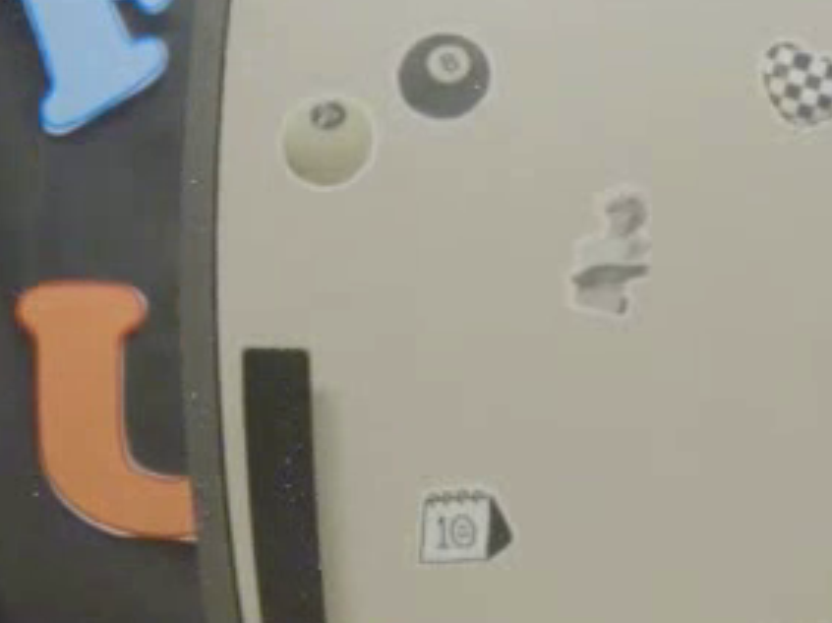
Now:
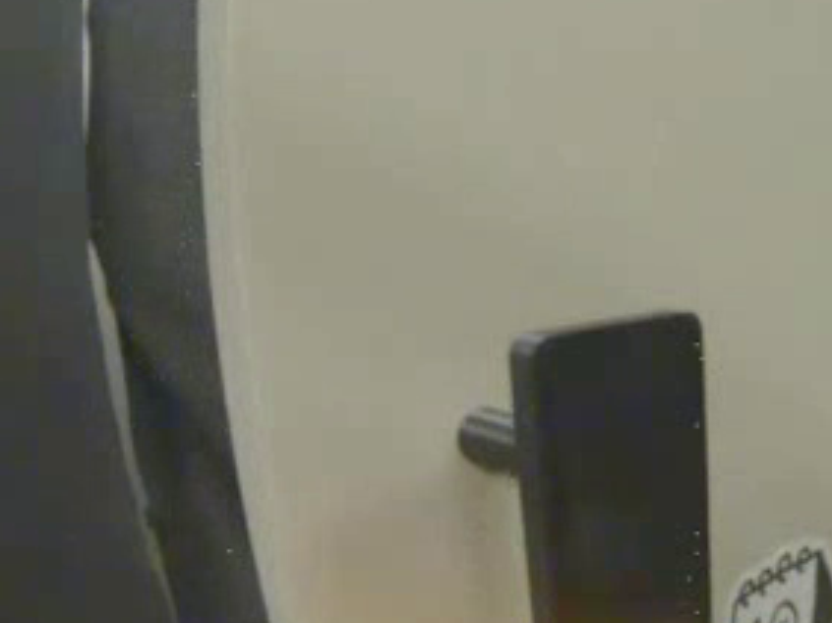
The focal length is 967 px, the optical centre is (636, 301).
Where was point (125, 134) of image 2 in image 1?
out of view
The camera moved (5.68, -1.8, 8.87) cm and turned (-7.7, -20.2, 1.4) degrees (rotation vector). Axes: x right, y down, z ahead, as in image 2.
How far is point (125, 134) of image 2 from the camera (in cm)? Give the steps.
Same point in image 1: out of view, so can't triangulate
Depth ~ 114.9 cm
